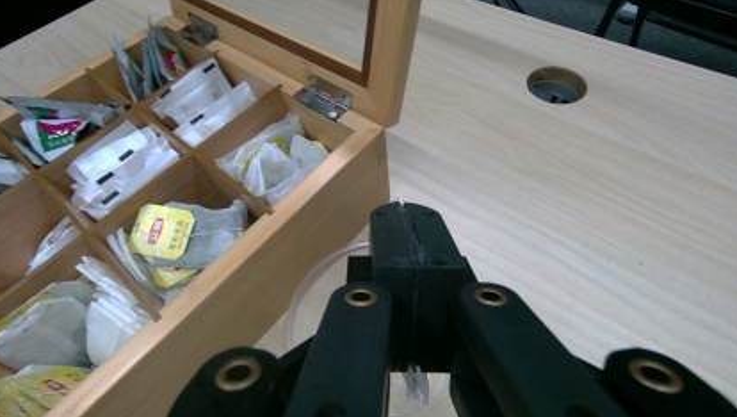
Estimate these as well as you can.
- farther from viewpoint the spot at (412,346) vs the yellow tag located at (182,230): The yellow tag located at (182,230)
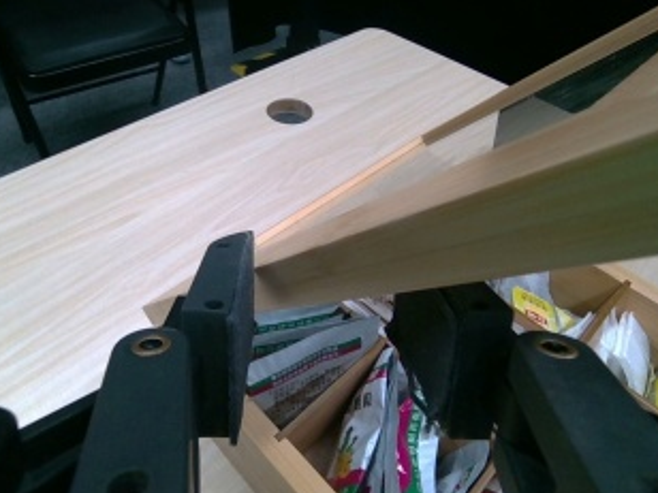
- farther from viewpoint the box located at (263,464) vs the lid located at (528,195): The box
